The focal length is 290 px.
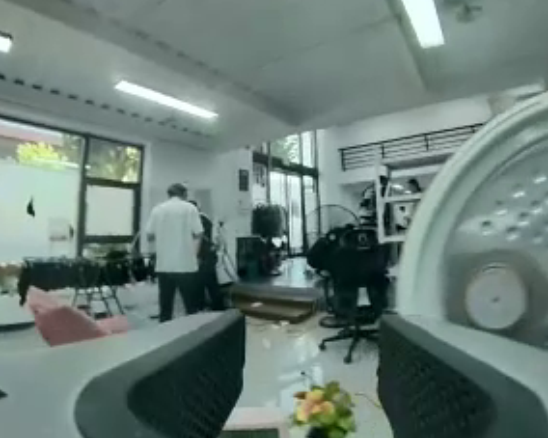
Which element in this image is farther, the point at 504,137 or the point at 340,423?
the point at 340,423

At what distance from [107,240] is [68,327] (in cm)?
323.2

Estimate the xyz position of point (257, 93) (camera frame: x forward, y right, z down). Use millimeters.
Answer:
(3503, -237, -1585)

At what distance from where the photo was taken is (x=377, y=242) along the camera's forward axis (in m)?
2.408

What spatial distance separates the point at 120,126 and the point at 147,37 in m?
2.058

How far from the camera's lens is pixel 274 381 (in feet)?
7.320

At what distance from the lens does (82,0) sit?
1696mm

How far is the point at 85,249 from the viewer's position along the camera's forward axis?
3.882 meters

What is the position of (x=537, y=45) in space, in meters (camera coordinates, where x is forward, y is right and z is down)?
(1.986, 2.769, -1.758)

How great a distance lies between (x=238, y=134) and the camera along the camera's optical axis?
4.854 meters

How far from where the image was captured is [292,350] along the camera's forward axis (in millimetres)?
2783

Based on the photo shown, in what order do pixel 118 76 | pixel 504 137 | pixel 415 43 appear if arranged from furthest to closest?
pixel 118 76
pixel 415 43
pixel 504 137

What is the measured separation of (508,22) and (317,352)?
357.7cm

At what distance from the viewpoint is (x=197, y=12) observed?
77.25 inches

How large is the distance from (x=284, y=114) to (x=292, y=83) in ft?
2.391

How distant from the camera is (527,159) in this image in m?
0.151

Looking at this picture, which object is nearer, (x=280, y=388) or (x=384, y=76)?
(x=280, y=388)

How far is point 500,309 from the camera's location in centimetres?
15.8

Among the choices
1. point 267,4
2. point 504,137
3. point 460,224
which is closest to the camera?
point 504,137

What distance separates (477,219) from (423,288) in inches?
2.48

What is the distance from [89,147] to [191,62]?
7.252ft

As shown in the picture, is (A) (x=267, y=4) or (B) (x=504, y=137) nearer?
(B) (x=504, y=137)

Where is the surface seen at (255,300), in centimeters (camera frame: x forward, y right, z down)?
(440.8, -28.2, 121.3)
